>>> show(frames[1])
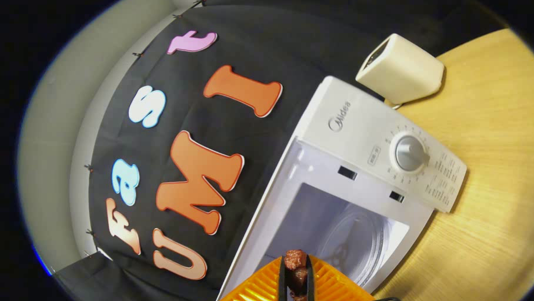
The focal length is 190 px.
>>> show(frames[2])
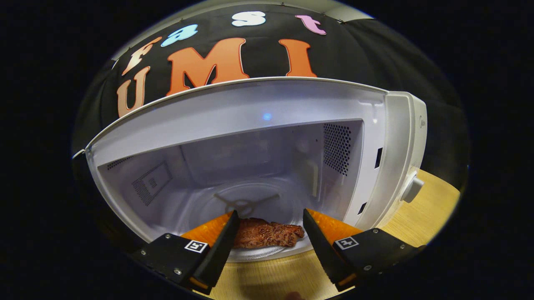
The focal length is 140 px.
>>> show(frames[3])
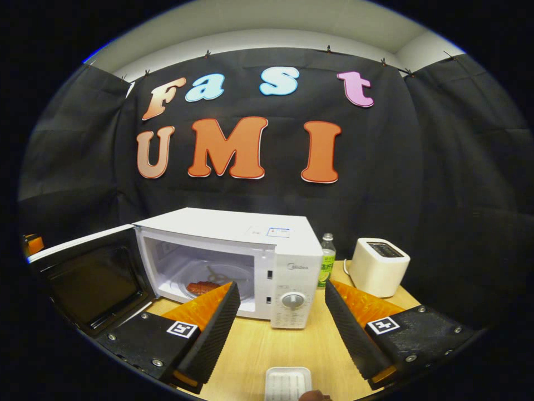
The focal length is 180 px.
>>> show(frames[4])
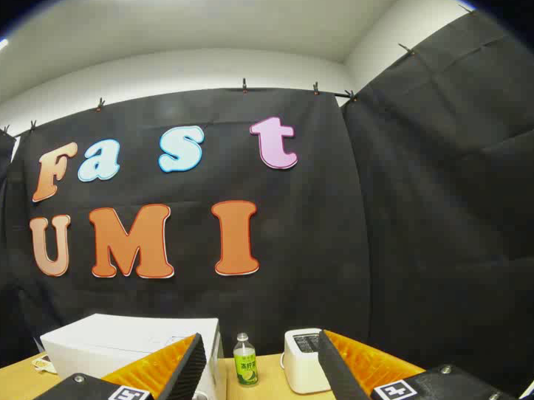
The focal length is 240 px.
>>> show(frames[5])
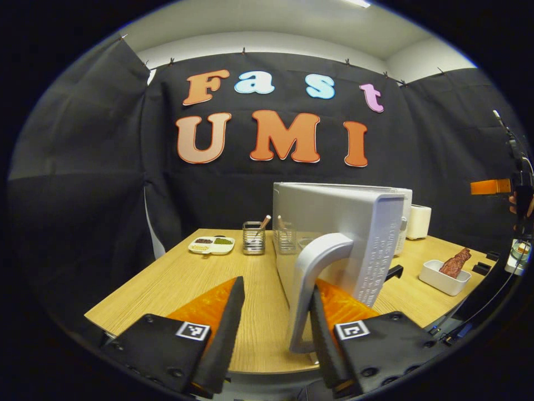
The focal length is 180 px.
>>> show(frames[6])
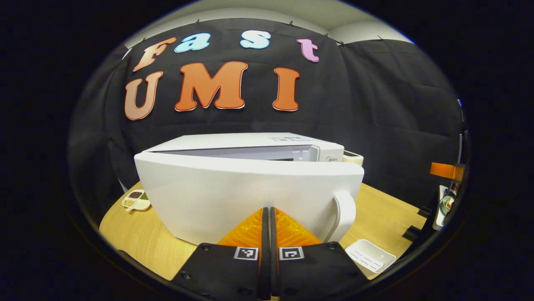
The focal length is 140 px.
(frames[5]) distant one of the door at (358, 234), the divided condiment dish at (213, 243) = the divided condiment dish
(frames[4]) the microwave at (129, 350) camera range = 0.31 metres
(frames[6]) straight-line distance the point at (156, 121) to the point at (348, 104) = 1.26 metres
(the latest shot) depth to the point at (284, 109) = 0.71 metres
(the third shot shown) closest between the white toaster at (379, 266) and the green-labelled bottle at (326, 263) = the white toaster
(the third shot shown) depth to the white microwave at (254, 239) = 0.31 metres
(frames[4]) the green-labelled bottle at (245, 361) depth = 0.48 metres
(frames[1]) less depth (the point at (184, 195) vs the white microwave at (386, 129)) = the white microwave at (386, 129)
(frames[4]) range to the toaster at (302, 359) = 0.43 metres
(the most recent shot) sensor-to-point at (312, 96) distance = 0.74 metres
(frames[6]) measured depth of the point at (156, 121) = 0.53 metres
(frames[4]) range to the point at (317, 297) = 0.89 metres
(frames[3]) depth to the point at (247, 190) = 0.82 metres
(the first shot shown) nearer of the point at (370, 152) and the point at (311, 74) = the point at (370, 152)
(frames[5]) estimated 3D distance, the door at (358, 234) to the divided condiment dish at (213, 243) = 0.60 metres
